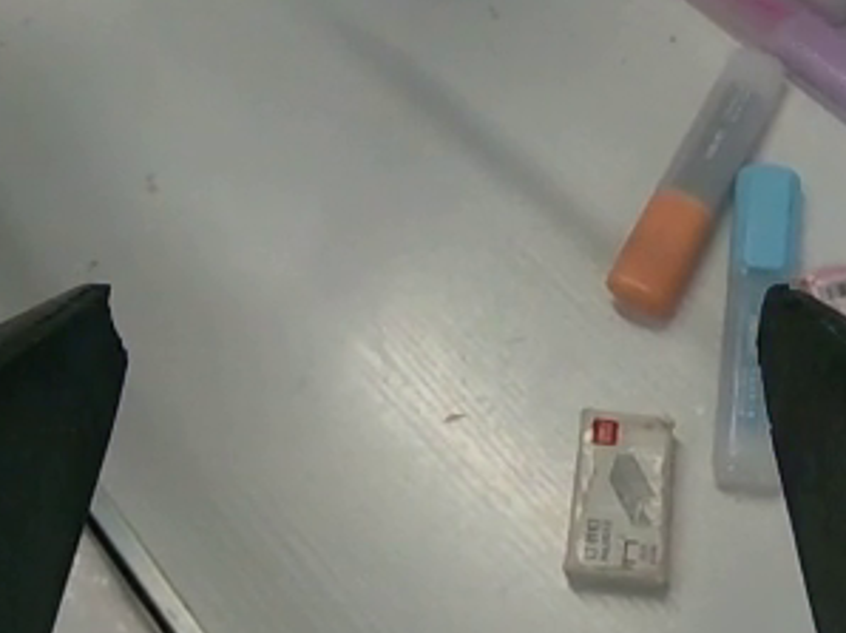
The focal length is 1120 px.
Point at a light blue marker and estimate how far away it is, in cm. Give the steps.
Pixel: (767, 205)
Edges: (745, 488), (773, 166)
Size in pixels = sqrt((773 - 745)**2 + (488 - 166)**2) = 323 px
Actual size ~ 11.5 cm
Distance from the camera = focal length * actual size / size in pixels = 1120 * 11.5 / 323 = 39.9 cm
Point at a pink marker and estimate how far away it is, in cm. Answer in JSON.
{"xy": [830, 58], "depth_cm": 42.4}
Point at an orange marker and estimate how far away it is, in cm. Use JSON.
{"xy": [665, 248], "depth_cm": 39.5}
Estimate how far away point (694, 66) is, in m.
0.450
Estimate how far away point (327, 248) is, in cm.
43.2
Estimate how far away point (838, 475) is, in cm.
11.6
